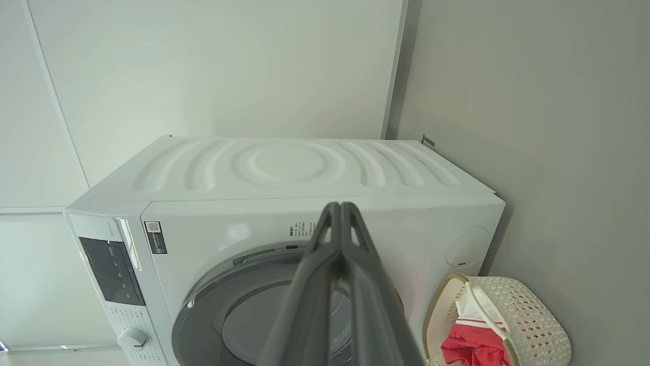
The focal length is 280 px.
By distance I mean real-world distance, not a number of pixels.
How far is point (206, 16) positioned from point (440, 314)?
1.013 metres

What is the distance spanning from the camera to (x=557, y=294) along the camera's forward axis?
43.7cm

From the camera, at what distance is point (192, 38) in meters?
0.844

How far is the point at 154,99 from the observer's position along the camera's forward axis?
0.893 m

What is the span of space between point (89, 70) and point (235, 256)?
77.6 cm

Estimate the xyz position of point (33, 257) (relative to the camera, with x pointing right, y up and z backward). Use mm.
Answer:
(-1085, -274, -971)

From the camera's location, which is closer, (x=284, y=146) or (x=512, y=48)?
(x=512, y=48)

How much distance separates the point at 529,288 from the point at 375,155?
469 millimetres

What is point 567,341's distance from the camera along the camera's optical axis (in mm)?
405

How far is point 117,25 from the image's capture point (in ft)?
2.612

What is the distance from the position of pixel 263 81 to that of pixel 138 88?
0.383 m

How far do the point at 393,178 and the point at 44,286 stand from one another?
138.9 centimetres

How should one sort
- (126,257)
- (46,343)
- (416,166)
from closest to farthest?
(126,257) → (416,166) → (46,343)

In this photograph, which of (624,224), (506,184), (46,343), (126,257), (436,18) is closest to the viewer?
(624,224)

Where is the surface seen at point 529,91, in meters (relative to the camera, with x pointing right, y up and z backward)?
(0.397, 0.178, -0.530)

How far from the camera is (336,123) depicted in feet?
3.361

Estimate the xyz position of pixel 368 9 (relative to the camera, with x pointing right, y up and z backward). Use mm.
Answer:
(135, 538, -886)

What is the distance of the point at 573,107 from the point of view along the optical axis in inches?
17.41

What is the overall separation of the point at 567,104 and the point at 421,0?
0.737 meters

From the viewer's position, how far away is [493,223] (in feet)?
1.790

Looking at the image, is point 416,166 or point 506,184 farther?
point 416,166

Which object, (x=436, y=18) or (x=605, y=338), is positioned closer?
(x=605, y=338)

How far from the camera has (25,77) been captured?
0.792m
